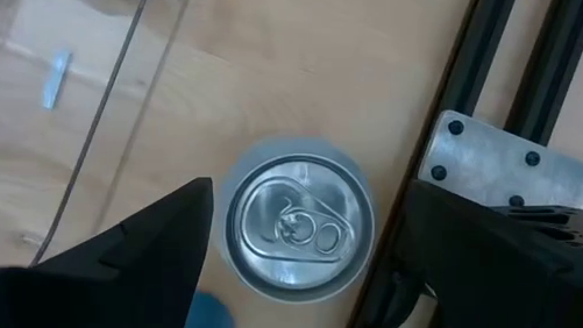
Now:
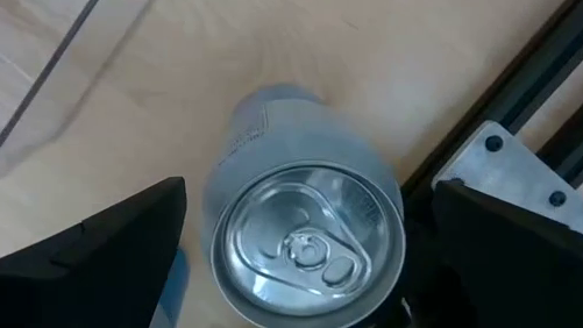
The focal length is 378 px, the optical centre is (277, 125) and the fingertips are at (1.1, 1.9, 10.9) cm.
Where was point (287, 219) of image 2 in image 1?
[274, 207]
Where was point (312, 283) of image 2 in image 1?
[310, 254]
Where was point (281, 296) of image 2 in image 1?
[291, 273]
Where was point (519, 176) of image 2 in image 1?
[490, 148]
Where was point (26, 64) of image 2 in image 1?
[57, 175]
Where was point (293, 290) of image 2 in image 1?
[298, 264]
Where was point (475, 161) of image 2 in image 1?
[446, 146]
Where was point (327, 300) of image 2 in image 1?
[328, 267]
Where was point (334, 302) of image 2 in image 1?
[335, 268]
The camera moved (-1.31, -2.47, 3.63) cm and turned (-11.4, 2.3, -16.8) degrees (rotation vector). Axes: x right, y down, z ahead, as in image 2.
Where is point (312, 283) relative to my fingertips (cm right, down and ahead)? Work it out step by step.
In image 1: (310, 254)
Lens distortion: small
Without the rotation = (310, 254) rotated by (11.4, -2.3, 16.8) degrees = (268, 177)
Disparity in y = 177 - 283 = -106 px
Pixels from centre = 177 - 125 = 52 px
Depth = (focal length × move down - pixels from centre × move ahead) / disparity = (378 × (-2.47) - 52 × 3.63) / (-106) = (-933.66 - 188.76) / (-106) = -1122.42 / (-106) = 10.6 cm
Right of the camera = (x - centre x) × depth / focal length = (312 - 277) × 10.6 / 378 = 1.0 cm
Down from the camera = (y - centre y) × depth / focal length = (283 - 125) × 10.6 / 378 = 4.4 cm
Offset = (right, down, depth) - fingertips = (1.0, 4.4, 10.6) - (1.1, 1.9, 10.9) = (-0.1, 2.5, -0.3) cm
Would the fingertips close on that exact spot? no
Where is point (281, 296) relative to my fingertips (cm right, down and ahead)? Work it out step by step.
In image 1: (291, 273)
Lens distortion: small
Without the rotation = (291, 273) rotated by (11.4, -2.3, 16.8) degrees = (245, 188)
Disparity in y = 188 - 296 = -108 px
Pixels from centre = 188 - 125 = 63 px
Depth = (focal length × move down - pixels from centre × move ahead) / disparity = (378 × (-2.47) - 63 × 3.63) / (-108) = (-933.66 - 228.69) / (-108) = -1162.35 / (-108) = 10.8 cm
Right of the camera = (x - centre x) × depth / focal length = (281 - 277) × 10.8 / 378 = 0.1 cm
Down from the camera = (y - centre y) × depth / focal length = (296 - 125) × 10.8 / 378 = 4.9 cm
Offset = (right, down, depth) - fingertips = (0.1, 4.9, 10.8) - (1.1, 1.9, 10.9) = (-1.0, 3.0, -0.1) cm
Would the fingertips close on that exact spot? no
